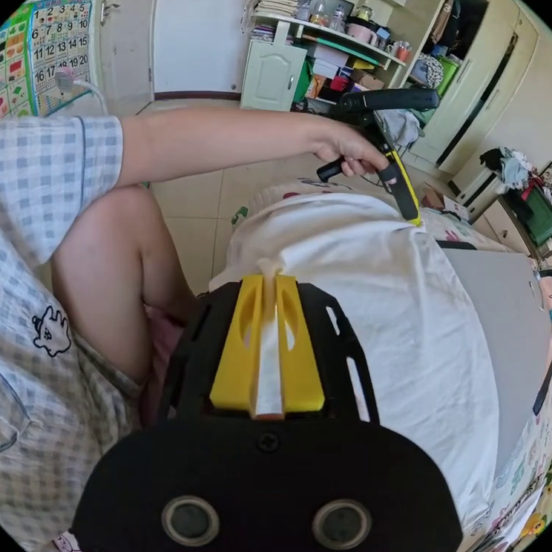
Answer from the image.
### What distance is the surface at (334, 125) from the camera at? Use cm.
About 22.3 cm

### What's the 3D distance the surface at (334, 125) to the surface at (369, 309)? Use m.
About 0.226 m

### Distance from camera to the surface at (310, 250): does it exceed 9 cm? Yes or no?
Yes

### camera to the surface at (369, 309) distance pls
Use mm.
About 195 mm

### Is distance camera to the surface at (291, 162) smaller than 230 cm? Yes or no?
Yes

